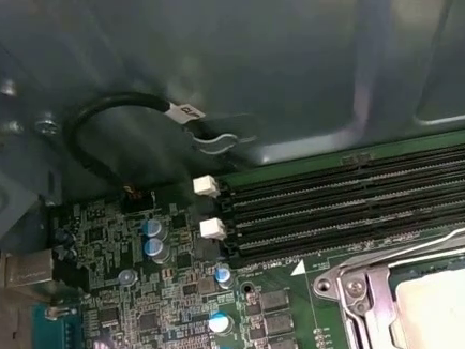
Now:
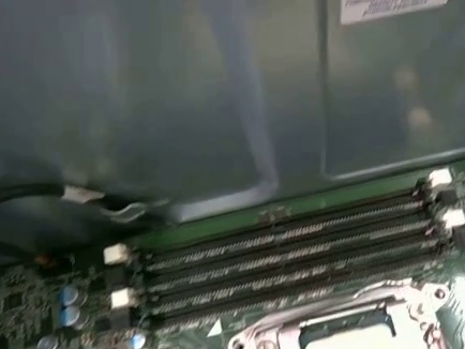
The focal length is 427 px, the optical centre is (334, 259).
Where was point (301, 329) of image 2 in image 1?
[390, 270]
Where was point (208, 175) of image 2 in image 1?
[304, 105]
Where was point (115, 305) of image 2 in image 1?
[203, 234]
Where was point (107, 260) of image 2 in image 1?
[197, 189]
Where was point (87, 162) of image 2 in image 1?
[198, 72]
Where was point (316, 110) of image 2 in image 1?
[432, 29]
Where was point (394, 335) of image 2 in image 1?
out of view
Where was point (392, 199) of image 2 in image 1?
out of view
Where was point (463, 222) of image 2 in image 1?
out of view
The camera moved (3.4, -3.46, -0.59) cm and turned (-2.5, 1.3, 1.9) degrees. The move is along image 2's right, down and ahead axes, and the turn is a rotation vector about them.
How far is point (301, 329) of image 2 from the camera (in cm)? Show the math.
In image 1: (390, 270)
Lens distortion: small
Without the rotation = (390, 270) rotated by (2.5, -1.3, -1.9) degrees = (380, 250)
Parallax in x = 380 - 301 = 79 px
Pixels from centre = 380 - 334 = 46 px
Depth = (focal length × move right - pixels from centre × move ahead) / parallax = (427 × 3.4 - 46 × (-0.59)) / 79 = (1451.8 - (-27.14)) / 79 = 1478.94 / 79 = 18.7 cm
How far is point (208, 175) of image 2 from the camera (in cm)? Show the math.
In image 1: (304, 105)
Lens distortion: small
Without the rotation = (304, 105) rotated by (2.5, -1.3, -1.9) degrees = (288, 85)
Parallax in y = 85 - 175 = -90 px
Pixels from centre = 85 - 259 = -174 px
Depth = (focal length × move down - pixels from centre × move ahead) / parallax = (427 × (-3.46) - (-174) × (-0.59)) / (-90) = (-1477.42 - 102.66) / (-90) = -1580.08 / (-90) = 17.6 cm
